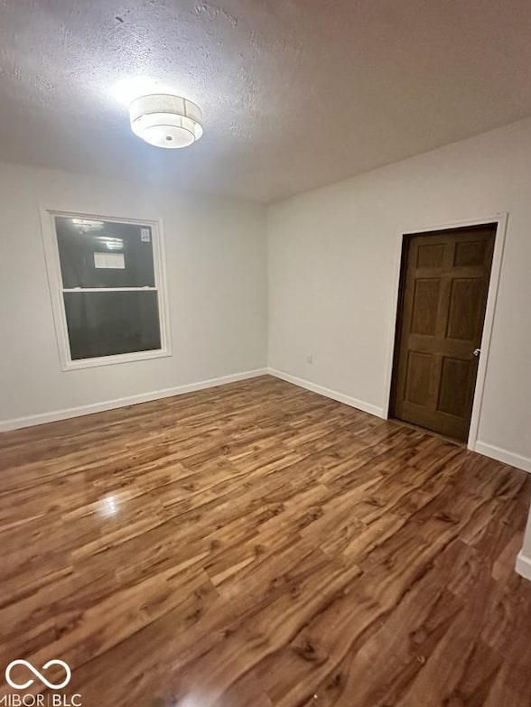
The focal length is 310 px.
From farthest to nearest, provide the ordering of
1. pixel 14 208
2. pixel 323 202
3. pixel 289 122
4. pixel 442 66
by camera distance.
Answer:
1. pixel 323 202
2. pixel 14 208
3. pixel 289 122
4. pixel 442 66

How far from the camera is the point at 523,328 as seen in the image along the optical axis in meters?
2.47

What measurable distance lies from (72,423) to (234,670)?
3044mm

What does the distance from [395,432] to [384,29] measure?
3.08 m

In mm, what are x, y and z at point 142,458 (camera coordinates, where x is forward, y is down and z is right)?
(2799, 928, -1105)

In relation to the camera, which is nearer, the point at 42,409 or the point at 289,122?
the point at 289,122

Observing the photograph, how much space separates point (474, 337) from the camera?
2.84m

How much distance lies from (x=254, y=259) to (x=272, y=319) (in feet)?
3.20

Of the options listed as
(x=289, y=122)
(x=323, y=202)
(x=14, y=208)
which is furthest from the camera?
(x=323, y=202)

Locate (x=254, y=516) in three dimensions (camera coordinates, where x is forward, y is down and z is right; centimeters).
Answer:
(212, 108, -8)

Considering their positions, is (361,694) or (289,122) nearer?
(361,694)

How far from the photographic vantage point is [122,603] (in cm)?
155

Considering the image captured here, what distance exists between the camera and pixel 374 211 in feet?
10.9

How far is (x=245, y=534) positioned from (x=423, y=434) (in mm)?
2148

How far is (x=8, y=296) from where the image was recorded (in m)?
3.08

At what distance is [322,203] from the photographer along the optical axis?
3845mm

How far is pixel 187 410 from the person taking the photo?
3.82 m

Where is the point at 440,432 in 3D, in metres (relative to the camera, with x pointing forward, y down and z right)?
(3.22, 0.79, 1.77)

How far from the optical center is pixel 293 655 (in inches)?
53.1

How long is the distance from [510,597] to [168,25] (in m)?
3.19

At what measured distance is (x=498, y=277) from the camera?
8.31ft

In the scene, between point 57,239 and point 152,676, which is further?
point 57,239

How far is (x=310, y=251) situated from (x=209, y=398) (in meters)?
2.40
